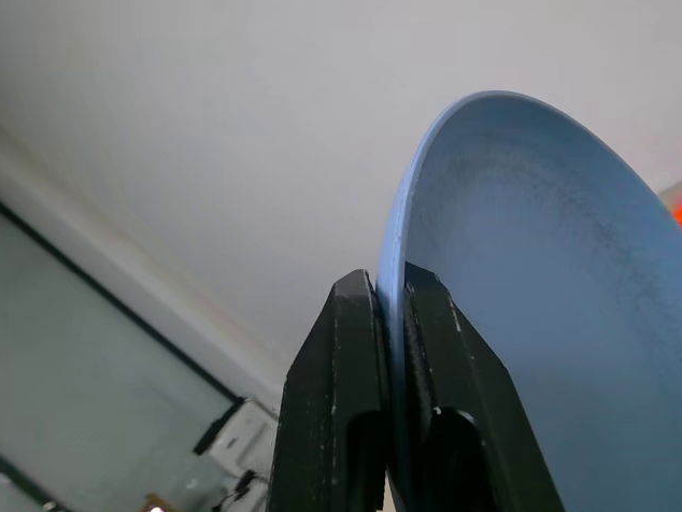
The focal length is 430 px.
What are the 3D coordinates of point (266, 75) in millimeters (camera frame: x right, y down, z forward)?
(-145, -349, 818)

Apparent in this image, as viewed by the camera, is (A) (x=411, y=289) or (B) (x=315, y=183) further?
(B) (x=315, y=183)

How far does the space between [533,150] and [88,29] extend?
3.591ft

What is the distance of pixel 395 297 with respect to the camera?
7.5 cm

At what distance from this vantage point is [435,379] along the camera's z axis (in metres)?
0.062

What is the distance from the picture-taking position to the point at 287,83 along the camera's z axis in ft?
2.664

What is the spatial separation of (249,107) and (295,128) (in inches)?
4.37

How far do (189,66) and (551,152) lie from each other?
881 mm

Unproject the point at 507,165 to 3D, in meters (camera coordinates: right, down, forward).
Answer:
(0.062, -0.034, 0.158)

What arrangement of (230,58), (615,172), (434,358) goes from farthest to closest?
(230,58), (615,172), (434,358)

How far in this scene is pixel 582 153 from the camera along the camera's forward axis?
7.06 inches

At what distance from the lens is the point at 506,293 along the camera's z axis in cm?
15.3

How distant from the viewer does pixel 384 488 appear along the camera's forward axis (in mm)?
62

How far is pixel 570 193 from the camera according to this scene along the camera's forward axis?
185 millimetres

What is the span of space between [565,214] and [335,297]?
0.481ft

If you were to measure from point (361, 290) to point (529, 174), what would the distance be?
0.396 feet

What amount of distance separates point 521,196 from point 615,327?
0.261 feet

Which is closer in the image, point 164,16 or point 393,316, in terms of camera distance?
point 393,316

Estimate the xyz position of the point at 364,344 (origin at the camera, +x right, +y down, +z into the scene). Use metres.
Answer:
(0.004, 0.014, 0.066)

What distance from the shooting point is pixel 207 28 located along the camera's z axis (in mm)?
810

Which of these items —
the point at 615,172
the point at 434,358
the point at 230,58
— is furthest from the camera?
the point at 230,58

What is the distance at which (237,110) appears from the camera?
2.923ft

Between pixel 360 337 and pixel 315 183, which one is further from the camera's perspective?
pixel 315 183
